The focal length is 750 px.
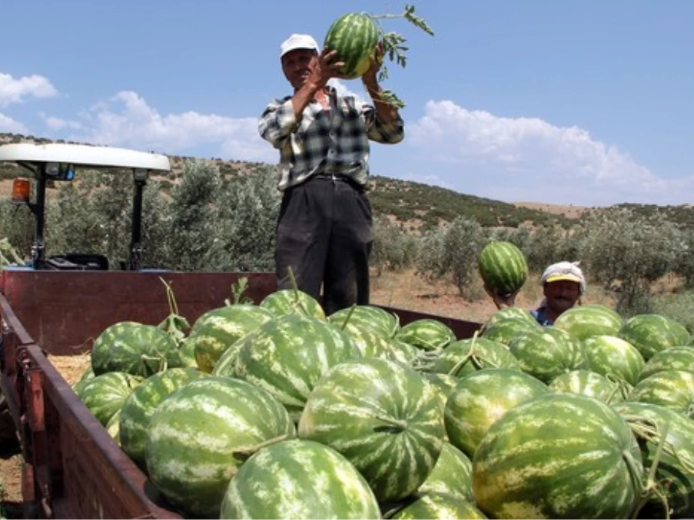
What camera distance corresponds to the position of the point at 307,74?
484cm

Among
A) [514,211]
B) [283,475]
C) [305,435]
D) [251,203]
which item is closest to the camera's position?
[283,475]

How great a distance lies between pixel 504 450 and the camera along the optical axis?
1710 mm

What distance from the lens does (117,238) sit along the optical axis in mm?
15716

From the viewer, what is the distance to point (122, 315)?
5465 mm

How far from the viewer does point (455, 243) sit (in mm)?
24256

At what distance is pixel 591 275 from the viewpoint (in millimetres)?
22236

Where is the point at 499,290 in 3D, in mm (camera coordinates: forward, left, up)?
(5785, -1160, -235)

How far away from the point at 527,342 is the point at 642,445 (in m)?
1.08

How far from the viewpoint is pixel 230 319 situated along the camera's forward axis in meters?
2.75

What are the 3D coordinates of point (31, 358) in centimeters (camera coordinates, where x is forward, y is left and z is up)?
(305, 131, -41)

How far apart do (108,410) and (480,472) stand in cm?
143

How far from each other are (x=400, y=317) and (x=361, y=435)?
332 cm

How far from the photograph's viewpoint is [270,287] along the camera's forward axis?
5860 millimetres

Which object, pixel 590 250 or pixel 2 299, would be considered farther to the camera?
pixel 590 250

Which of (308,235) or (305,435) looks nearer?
(305,435)

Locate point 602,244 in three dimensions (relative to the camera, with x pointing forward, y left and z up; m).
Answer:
(20.53, -6.86, 0.41)

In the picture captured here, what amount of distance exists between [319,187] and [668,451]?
132 inches

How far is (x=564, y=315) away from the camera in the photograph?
12.3ft

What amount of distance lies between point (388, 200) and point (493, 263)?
193 ft

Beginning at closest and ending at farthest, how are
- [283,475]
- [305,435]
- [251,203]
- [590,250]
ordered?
[283,475] → [305,435] → [251,203] → [590,250]

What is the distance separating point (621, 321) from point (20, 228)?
1965 centimetres

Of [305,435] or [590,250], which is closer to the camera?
[305,435]
